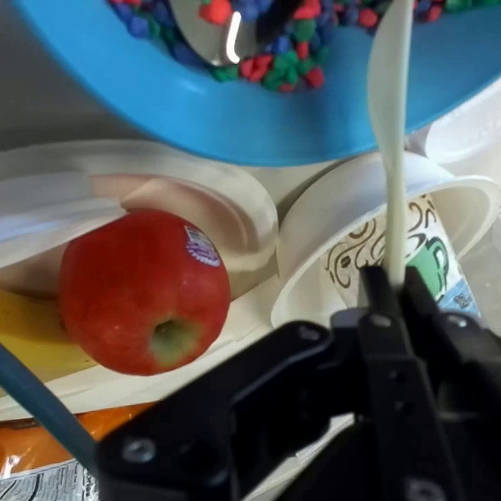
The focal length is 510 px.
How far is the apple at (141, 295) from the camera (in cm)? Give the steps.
Real span: about 7.2 cm
Opposite edges: (66, 331), (220, 259)
Apparent span = sqrt((220 - 66)^2 + (331 - 259)^2) = 170 px
Depth = focal length * real span / apparent span = 510 * 7.2 / 170 = 21.6 cm
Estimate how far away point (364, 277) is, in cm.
16.2
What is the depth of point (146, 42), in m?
0.130
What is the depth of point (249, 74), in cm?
15.4
